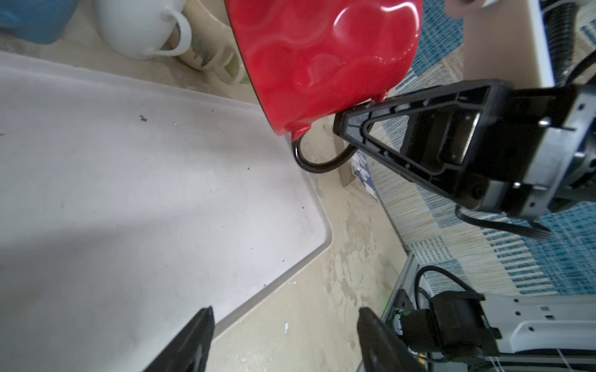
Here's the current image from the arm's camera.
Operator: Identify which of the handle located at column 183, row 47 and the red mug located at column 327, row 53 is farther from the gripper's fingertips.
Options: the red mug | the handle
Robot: the handle
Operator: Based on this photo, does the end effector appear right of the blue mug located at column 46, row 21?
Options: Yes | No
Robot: Yes
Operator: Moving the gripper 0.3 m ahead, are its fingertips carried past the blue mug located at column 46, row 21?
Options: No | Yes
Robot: Yes
